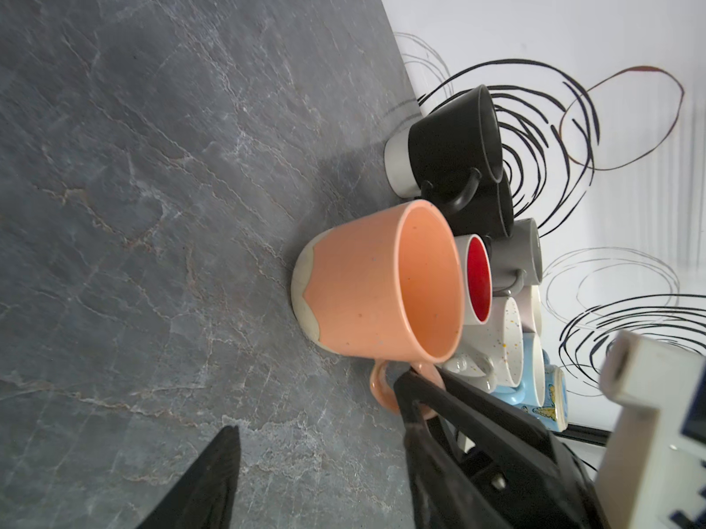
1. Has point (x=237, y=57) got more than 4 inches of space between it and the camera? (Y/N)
Y
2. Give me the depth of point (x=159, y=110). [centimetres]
Maybe 15.1 centimetres.
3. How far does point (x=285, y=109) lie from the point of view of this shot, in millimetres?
It's roughly 227 millimetres from the lens.
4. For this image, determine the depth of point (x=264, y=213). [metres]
Around 0.200 metres.
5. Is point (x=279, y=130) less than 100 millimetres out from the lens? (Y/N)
N
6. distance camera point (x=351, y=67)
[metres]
The depth is 0.308 metres.
